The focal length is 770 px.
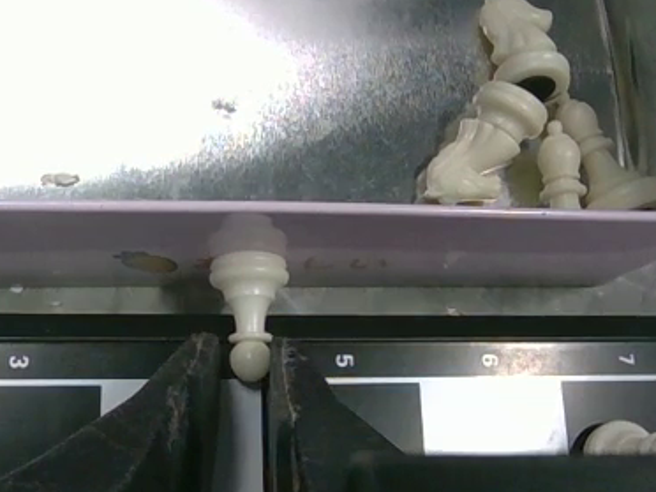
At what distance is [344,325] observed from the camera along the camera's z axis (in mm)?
162

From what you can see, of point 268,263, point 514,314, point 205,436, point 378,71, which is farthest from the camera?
point 378,71

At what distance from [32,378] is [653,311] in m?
0.148

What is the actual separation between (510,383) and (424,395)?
0.064 ft

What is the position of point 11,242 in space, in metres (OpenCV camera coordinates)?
(-0.057, -0.001, 0.134)

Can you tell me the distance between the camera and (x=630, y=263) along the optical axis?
17.3 cm

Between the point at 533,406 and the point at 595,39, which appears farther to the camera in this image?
the point at 595,39

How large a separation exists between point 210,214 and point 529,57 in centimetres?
9.7

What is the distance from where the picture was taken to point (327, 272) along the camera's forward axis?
6.46 inches

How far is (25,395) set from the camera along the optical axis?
14.3cm

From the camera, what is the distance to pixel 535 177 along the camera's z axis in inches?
7.39

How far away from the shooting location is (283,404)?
4.12 inches

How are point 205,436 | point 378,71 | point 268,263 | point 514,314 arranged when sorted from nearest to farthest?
point 205,436, point 268,263, point 514,314, point 378,71

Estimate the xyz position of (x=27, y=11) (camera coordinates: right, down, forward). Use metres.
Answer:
(-0.073, -0.057, 0.182)

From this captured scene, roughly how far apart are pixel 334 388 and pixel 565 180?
0.074 metres

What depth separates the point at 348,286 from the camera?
0.572 feet

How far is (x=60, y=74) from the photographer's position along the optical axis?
0.179 metres

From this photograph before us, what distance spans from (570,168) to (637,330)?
0.131ft

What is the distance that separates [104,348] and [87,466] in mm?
72

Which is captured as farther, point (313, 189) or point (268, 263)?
point (313, 189)

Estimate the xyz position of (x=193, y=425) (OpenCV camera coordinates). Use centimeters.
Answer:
(-1.9, 2.5, 10.6)

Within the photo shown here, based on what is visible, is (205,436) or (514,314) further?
(514,314)

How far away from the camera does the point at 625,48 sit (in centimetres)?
20.5
